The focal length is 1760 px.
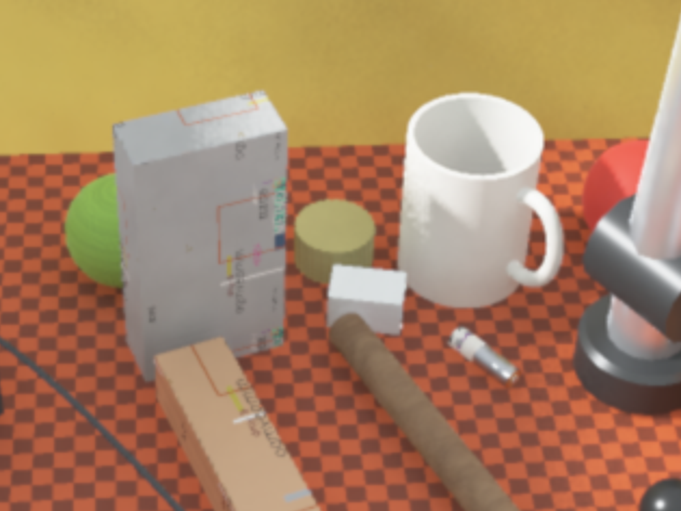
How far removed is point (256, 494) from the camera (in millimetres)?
981

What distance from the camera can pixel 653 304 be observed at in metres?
1.03

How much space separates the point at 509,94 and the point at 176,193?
0.46 metres

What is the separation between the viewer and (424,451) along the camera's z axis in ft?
3.41

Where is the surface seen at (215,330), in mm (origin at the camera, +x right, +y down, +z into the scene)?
(-77, 46, 1087)

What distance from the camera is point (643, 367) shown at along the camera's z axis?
107.1 cm

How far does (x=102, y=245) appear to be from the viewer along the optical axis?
1.11 m

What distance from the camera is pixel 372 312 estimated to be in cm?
112.2

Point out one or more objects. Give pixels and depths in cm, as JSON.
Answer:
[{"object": "box", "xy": [202, 226], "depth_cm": 102.6}, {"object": "battery", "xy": [485, 358], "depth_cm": 110.3}]

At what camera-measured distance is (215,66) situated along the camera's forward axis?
135.2cm

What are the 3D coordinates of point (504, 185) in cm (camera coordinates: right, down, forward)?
(10.1, -4.3, 108.7)

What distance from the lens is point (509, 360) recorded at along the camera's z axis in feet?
3.67
